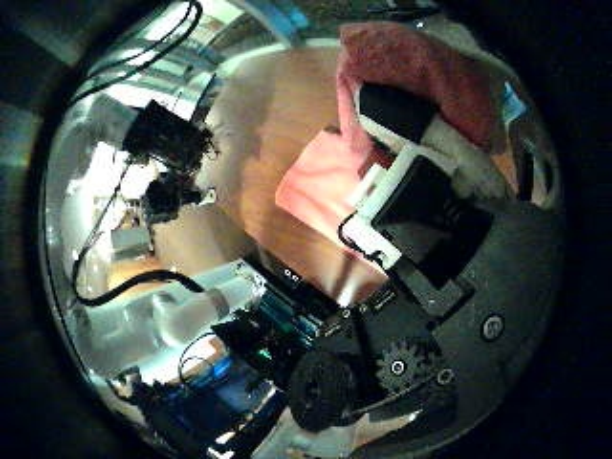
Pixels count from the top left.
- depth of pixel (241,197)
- ~38.0 centimetres.
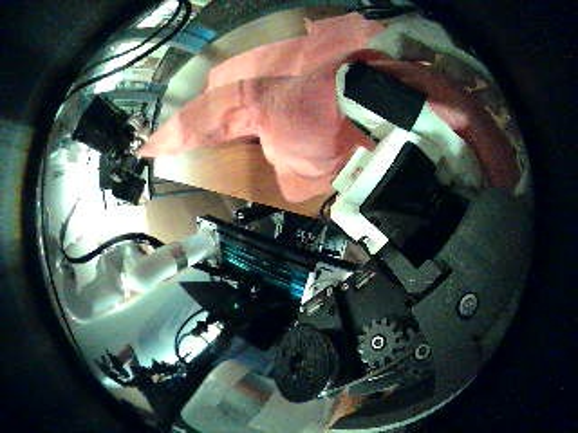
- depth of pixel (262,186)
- ~26.1 centimetres.
